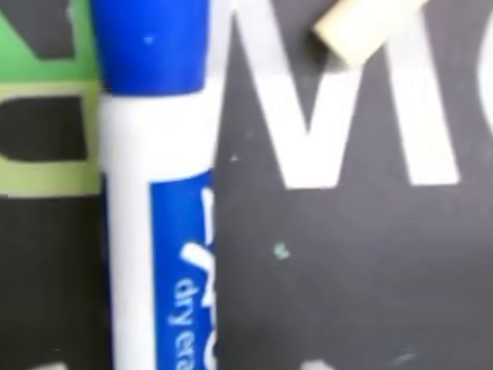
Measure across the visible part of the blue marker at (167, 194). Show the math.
Actual span ≈ 1.5 cm
Edges: (104, 195), (211, 194)
Span in the image = √((211 − 104)² + (195 − 194)²) = 107 px
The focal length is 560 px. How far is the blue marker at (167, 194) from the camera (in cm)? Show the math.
Distance = focal length × actual span / span in the image = 560 × 1.5 / 107 = 7.9 cm
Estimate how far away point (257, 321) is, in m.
0.103
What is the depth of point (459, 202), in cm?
9.9
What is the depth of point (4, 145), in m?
0.096
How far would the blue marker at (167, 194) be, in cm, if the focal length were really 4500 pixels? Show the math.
Distance = focal length × actual span / span in the image = 4500 × 1.5 / 107 = 63.1 cm
